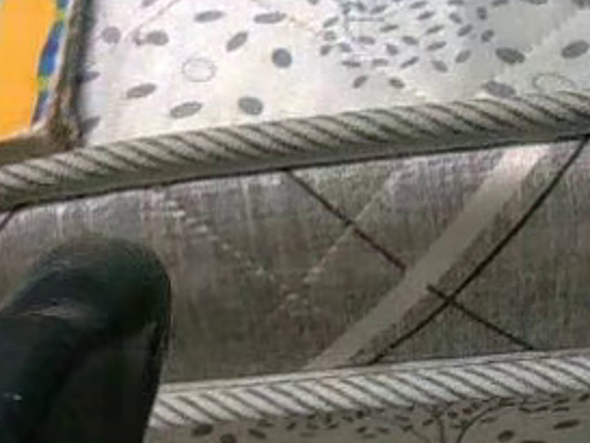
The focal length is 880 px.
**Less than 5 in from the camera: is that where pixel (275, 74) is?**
no

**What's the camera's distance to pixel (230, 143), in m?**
about 0.216 m

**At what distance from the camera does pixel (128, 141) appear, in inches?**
about 8.8 in

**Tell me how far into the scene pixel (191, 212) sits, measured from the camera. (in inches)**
about 8.8 in

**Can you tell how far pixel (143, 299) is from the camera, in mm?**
about 95 mm

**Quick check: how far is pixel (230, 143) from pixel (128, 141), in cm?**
about 2.6 cm

